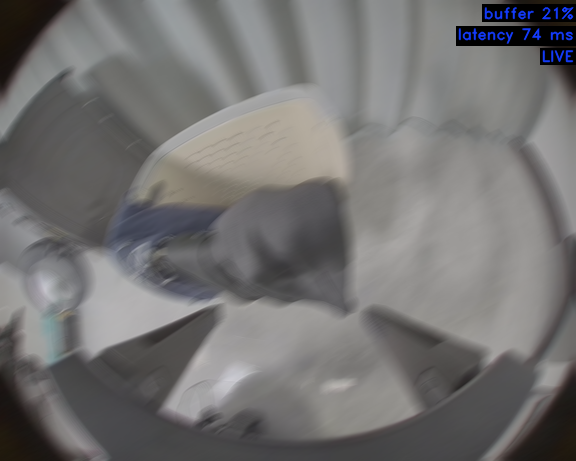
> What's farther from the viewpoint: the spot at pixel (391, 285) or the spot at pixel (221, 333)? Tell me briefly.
The spot at pixel (221, 333), I'd say.
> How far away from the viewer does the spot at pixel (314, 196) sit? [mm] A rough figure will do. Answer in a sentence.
The depth is 104 millimetres.
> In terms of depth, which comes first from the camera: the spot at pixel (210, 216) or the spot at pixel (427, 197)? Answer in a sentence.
The spot at pixel (210, 216) sits closer.
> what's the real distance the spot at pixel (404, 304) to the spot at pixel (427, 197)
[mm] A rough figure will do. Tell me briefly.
Roughly 371 millimetres in a straight line.
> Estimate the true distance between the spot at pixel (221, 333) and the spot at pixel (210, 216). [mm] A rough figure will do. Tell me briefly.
388 millimetres or so.
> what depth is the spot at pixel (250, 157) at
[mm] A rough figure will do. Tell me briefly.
Roughly 342 millimetres from the viewpoint.
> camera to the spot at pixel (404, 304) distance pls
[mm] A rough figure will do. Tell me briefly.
337 millimetres, roughly.
